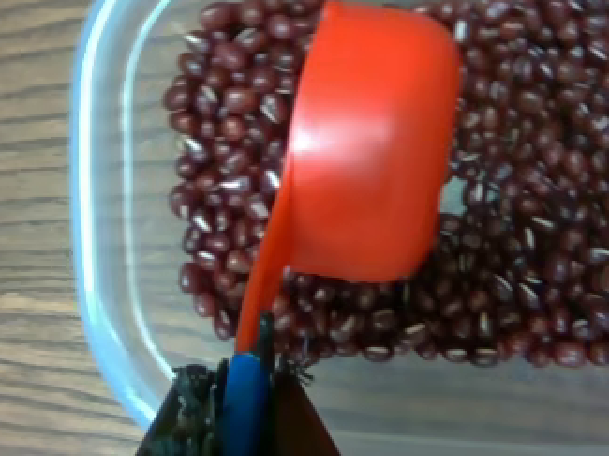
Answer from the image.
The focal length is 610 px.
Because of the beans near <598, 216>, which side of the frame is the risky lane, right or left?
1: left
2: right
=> 2
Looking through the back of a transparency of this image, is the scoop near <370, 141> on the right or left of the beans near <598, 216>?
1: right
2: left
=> 1
